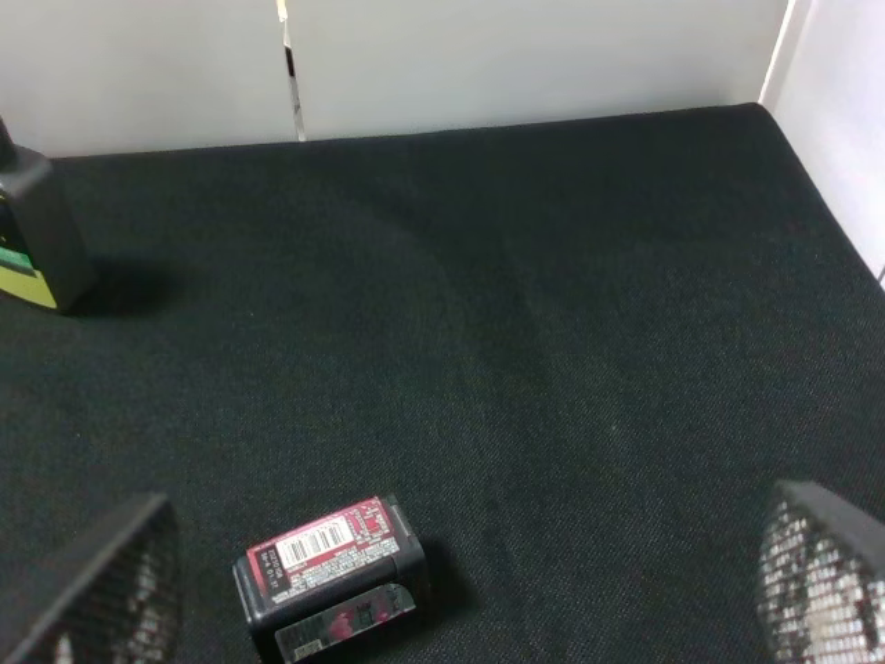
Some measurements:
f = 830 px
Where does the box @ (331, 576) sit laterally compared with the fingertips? Maybe 5.0 centimetres to the left.
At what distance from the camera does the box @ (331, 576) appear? I'd say 35.9 centimetres.
